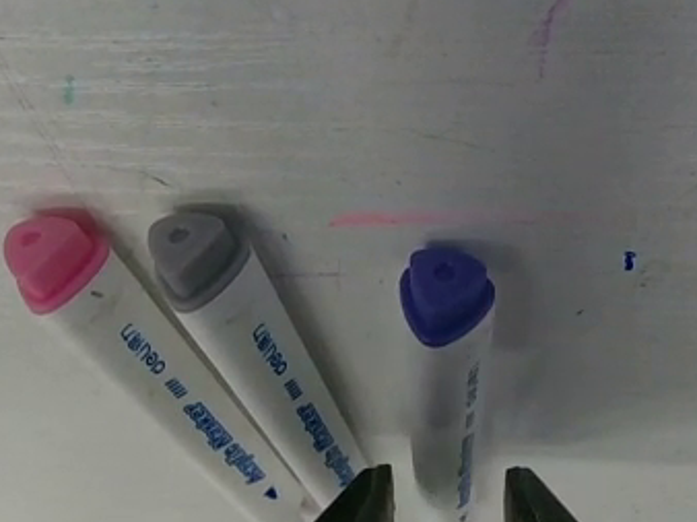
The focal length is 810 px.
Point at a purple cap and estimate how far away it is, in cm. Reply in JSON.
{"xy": [448, 294], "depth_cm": 10.6}
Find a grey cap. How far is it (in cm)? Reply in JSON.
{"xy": [196, 252], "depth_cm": 10.1}
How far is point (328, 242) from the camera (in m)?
0.110
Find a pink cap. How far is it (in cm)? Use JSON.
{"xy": [54, 256], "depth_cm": 10.4}
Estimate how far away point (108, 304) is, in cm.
11.1
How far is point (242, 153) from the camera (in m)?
0.097
